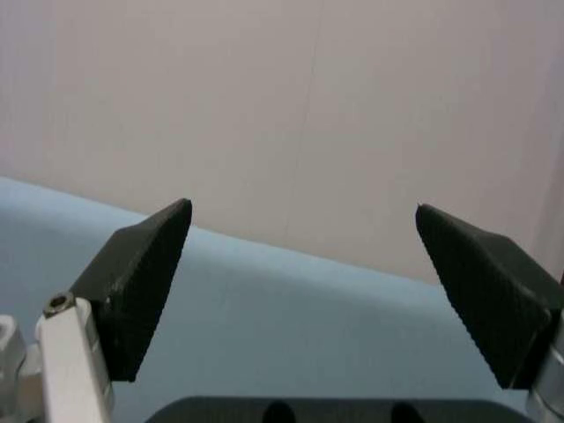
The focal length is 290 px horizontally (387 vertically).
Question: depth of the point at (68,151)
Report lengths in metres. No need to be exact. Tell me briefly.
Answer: I'd estimate 0.67 m.

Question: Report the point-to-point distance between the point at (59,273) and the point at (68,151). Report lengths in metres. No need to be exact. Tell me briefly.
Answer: ~0.22 m

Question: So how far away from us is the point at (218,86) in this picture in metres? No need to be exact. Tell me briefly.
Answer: Somewhere near 0.69 m.

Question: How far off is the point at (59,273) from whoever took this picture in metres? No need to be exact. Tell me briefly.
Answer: It's roughly 0.60 m from the lens.

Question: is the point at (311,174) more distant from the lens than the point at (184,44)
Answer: yep

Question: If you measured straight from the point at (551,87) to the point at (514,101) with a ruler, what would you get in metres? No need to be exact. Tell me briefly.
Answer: Estimated: 0.10 m.

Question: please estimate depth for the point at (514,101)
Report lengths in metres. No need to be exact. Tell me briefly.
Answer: 0.75 m or so.

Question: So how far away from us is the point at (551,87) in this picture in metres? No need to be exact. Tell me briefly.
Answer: The point at (551,87) sits about 0.75 m away.

